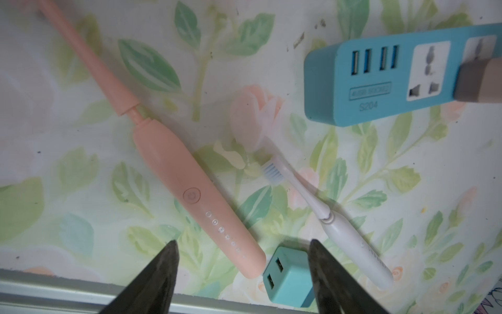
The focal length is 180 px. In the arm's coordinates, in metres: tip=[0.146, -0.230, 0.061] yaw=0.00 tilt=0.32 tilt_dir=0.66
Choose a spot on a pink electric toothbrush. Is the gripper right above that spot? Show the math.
Pink electric toothbrush: pixel (184, 174)
Going straight down, the gripper lands at: (233, 211)
Gap right in the picture ≈ -0.030 m
Gap up in the picture ≈ 0.033 m
Picture right, in the arm's axes = (cos(yaw), sin(yaw)) = (cos(0.00), sin(0.00)) = (1.000, 0.000)
Picture up, in the arm's axes = (-sin(yaw), cos(yaw)) = (0.000, 1.000)
Move = gap right * picture right + gap up * picture up = -0.030 * (1.000, 0.000) + 0.033 * (0.000, 1.000) = (-0.030, 0.033) m
New position = tip + move = (0.146, -0.230) + (-0.030, 0.033) = (0.116, -0.197) m
Distance to move = sqrt((-0.030)^2 + 0.033^2) = 0.045 m
Lined up (within 0.02 m)? 0.045 >= 0.02, so no
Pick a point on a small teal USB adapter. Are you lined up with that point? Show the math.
Small teal USB adapter: pixel (287, 274)
Going straight down, the gripper lands at: (233, 211)
Gap right in the picture ≈ 0.047 m
Gap up in the picture ≈ -0.065 m
Picture right, in the arm's axes = (cos(yaw), sin(yaw)) = (cos(0.00), sin(0.00)) = (1.000, 0.000)
Picture up, in the arm's axes = (-sin(yaw), cos(yaw)) = (0.000, 1.000)
Move = gap right * picture right + gap up * picture up = 0.047 * (1.000, 0.000) + (-0.065) * (0.000, 1.000) = (0.047, -0.065) m
New position = tip + move = (0.146, -0.230) + (0.047, -0.065) = (0.193, -0.295) m
Distance to move = sqrt(0.047^2 + (-0.065)^2) = 0.080 m
Lined up (within 0.02 m)? 0.080 >= 0.02, so no
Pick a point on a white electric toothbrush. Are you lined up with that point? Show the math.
White electric toothbrush: pixel (353, 245)
Going straight down, the gripper lands at: (233, 211)
Gap right in the picture ≈ 0.115 m
Gap up in the picture ≈ -0.052 m
Picture right, in the arm's axes = (cos(yaw), sin(yaw)) = (cos(0.00), sin(0.00)) = (1.000, 0.000)
Picture up, in the arm's axes = (-sin(yaw), cos(yaw)) = (0.000, 1.000)
Move = gap right * picture right + gap up * picture up = 0.115 * (1.000, 0.000) + (-0.052) * (0.000, 1.000) = (0.115, -0.052) m
New position = tip + move = (0.146, -0.230) + (0.115, -0.052) = (0.261, -0.282) m
Distance to move = sqrt(0.115^2 + (-0.052)^2) = 0.126 m
Lined up (within 0.02 m)? 0.126 >= 0.02, so no
